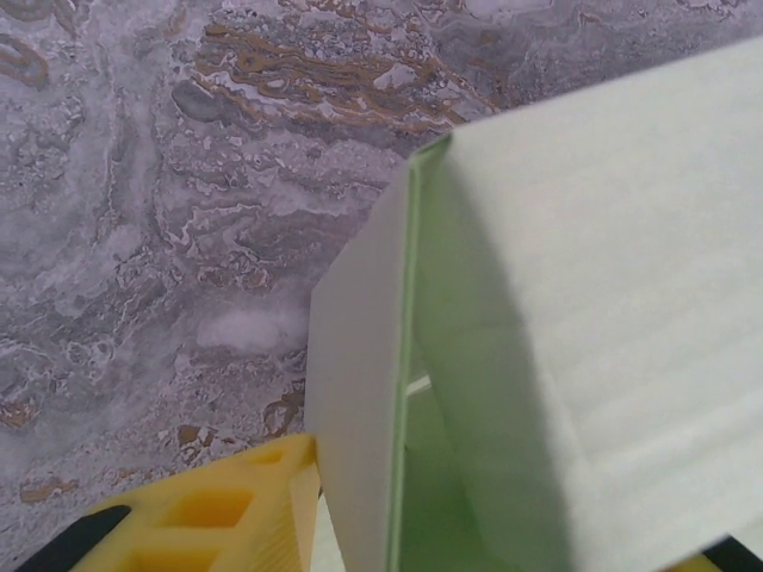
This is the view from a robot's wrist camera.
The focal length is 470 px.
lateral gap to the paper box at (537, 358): Right by 1.7 cm
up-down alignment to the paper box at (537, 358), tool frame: Up by 4.0 cm
